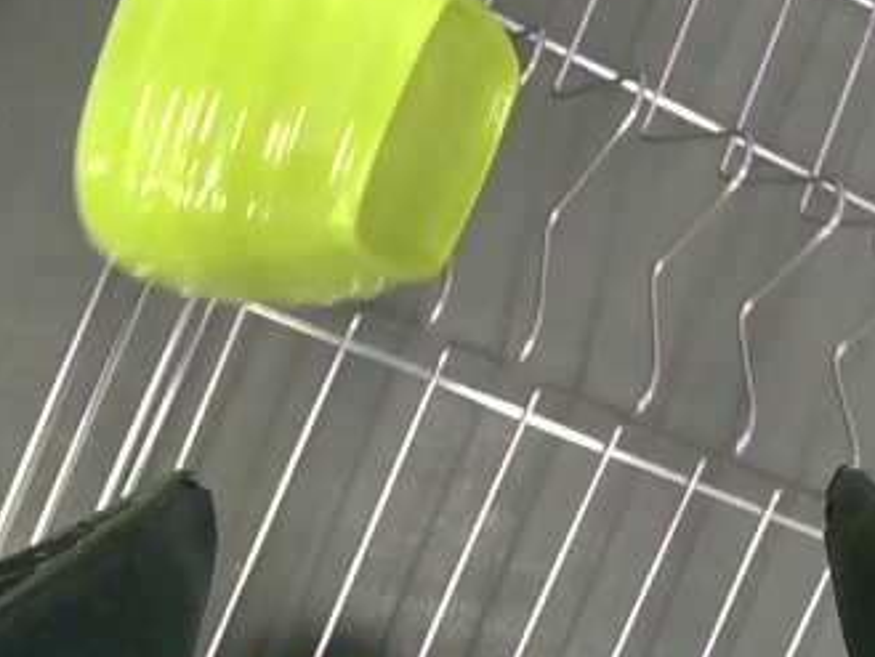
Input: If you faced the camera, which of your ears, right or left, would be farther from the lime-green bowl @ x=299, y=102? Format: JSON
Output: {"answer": "left"}
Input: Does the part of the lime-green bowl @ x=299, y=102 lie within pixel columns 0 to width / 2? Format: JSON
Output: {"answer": "yes"}
